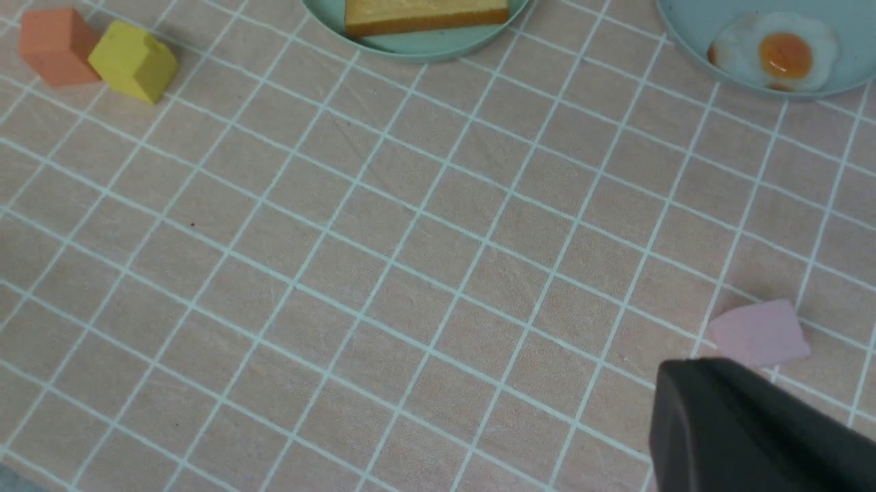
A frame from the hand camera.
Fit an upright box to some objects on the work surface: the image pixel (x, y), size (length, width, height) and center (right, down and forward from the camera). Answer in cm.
- yellow block: [130, 60], [3.9, 3.5, 4.2], [-20.4, -12.1, 43.1] cm

